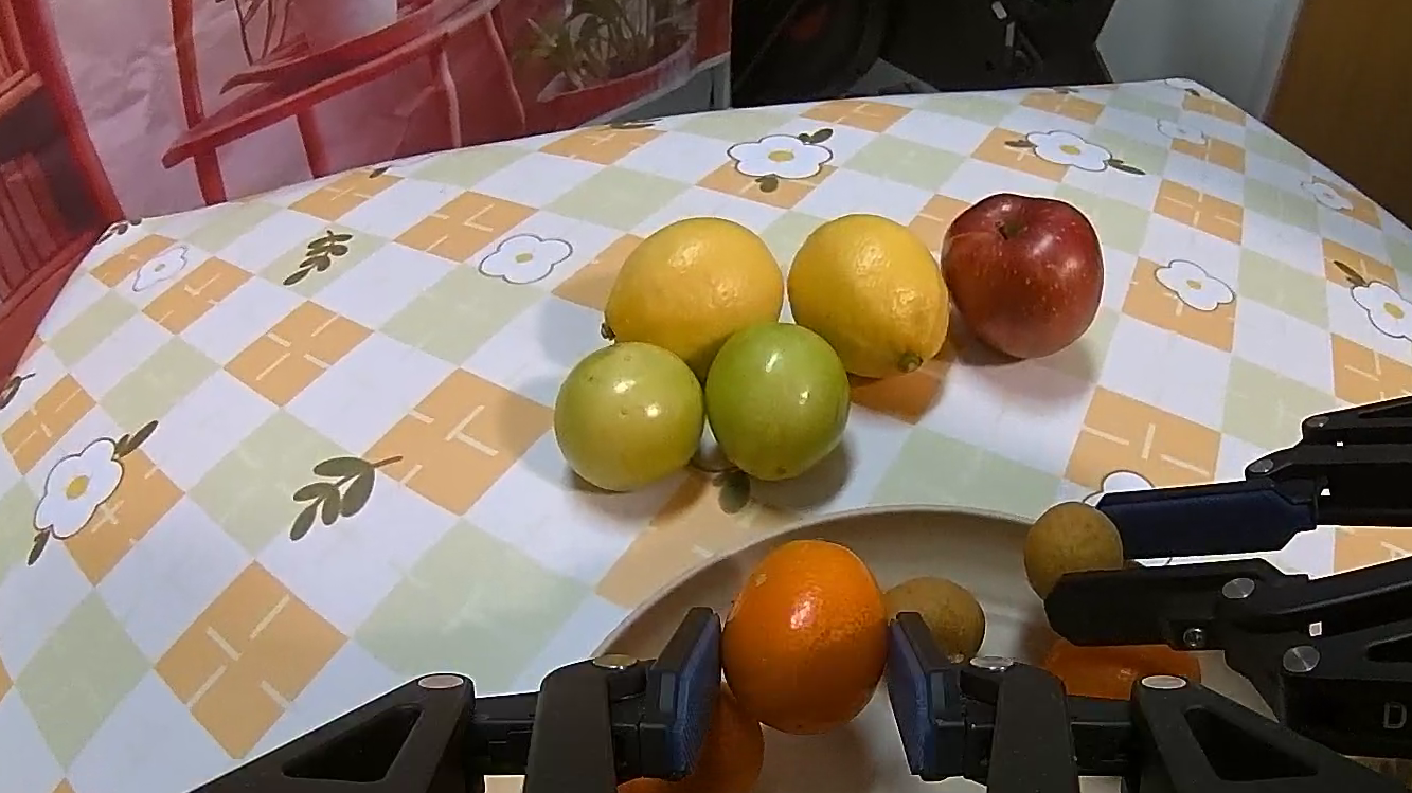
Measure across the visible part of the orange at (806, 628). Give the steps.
Real size ≈ 4.0 cm
Opposite edges: (806, 540), (806, 735)
Size in pixels = 735 - 540 = 195 px
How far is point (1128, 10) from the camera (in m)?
1.21
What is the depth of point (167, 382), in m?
0.28
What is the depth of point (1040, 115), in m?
0.48
